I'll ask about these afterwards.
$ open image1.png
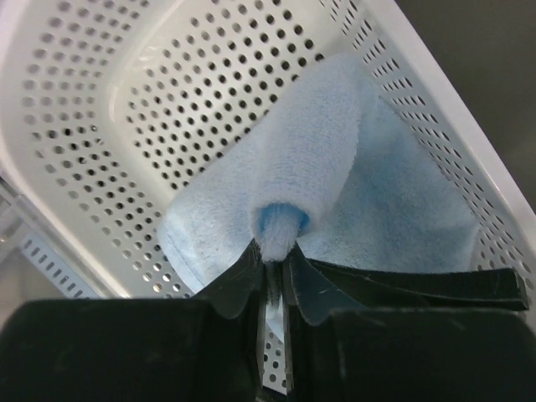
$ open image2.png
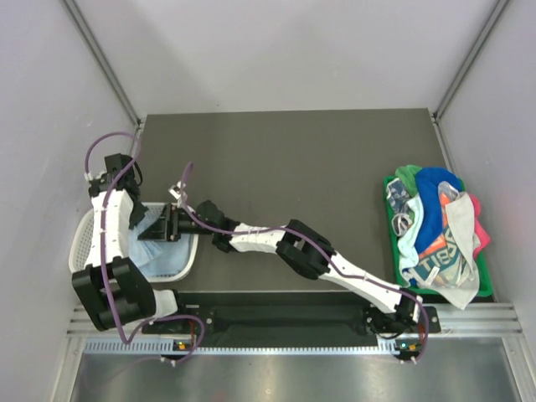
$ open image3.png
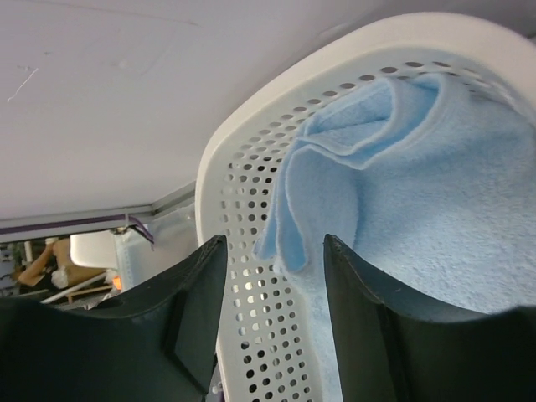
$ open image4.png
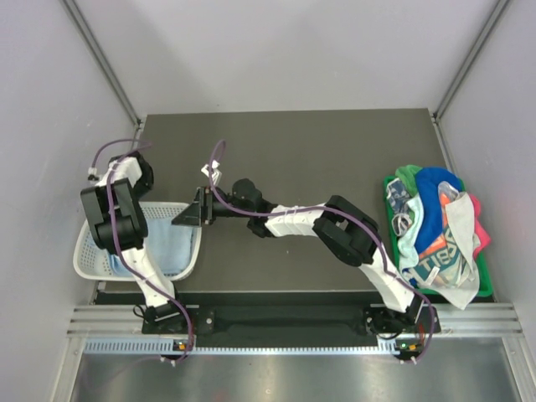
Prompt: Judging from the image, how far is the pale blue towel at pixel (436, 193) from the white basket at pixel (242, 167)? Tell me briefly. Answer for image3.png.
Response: Close to 14.1 cm.

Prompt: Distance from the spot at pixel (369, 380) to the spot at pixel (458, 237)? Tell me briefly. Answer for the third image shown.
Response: They're about 12.4 cm apart.

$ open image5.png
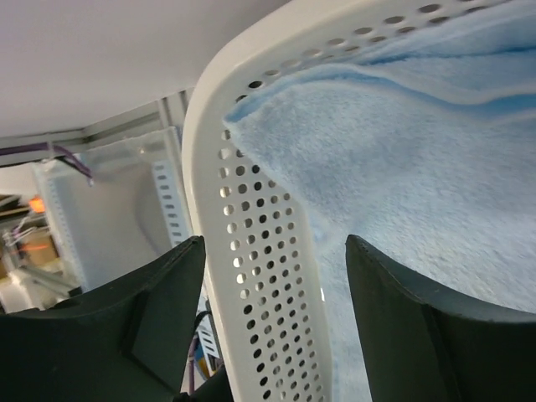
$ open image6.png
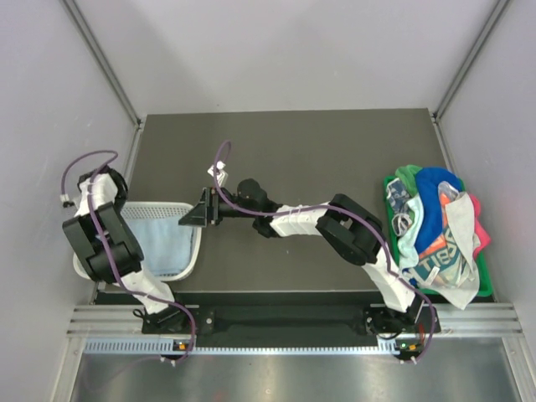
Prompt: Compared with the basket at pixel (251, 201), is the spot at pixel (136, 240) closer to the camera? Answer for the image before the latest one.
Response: no

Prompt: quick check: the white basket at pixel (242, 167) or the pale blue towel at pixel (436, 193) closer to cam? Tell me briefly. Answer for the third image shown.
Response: The nearer one is the pale blue towel.

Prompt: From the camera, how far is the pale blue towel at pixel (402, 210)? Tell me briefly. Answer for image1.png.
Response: I'd estimate 23.4 cm.

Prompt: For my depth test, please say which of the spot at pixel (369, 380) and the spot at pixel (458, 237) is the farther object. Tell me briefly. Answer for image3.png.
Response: The spot at pixel (458, 237) is deeper.

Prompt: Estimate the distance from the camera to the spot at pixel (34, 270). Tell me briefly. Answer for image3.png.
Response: Somewhere near 317.9 cm.

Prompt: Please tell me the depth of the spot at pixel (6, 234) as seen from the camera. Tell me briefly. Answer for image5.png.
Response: About 261.5 cm from the camera.

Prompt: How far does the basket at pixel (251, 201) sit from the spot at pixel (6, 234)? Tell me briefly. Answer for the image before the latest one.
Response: approx 322.5 cm

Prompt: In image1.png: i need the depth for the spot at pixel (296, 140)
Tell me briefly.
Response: The depth is 15.3 cm.

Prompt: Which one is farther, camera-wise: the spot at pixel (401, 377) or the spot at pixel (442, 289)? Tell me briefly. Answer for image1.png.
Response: The spot at pixel (442, 289) is further away.

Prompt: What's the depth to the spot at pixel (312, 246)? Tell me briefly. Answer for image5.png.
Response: Approximately 24.6 cm.

